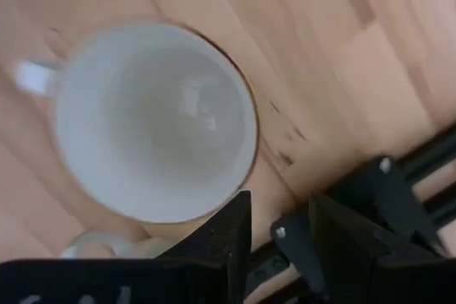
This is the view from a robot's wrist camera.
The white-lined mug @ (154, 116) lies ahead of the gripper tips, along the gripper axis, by 5 inches.
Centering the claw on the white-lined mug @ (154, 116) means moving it 4 inches left and 0 inches up.
